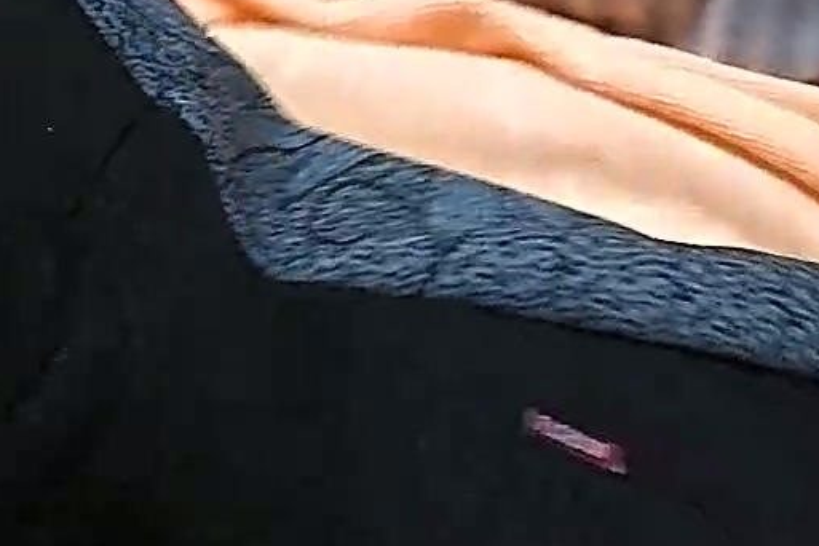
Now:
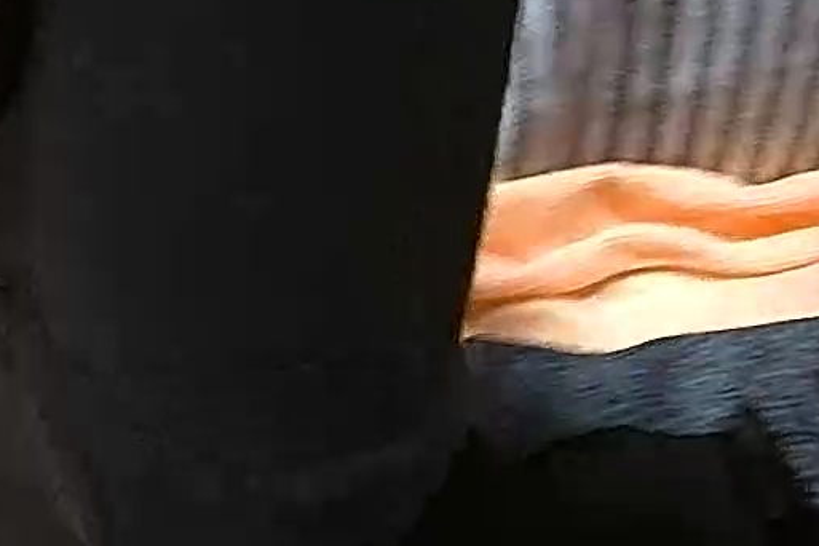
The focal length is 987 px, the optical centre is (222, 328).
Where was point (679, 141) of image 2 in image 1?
out of view
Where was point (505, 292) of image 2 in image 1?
out of view
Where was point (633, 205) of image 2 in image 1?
out of view
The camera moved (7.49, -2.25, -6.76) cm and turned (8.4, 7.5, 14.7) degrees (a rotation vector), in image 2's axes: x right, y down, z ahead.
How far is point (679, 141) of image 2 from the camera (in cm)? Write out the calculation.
Same point in image 1: out of view, so can't triangulate
Depth ≈ 29.8 cm
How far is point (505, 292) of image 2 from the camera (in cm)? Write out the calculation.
Same point in image 1: out of view, so can't triangulate
Depth ≈ 30.2 cm
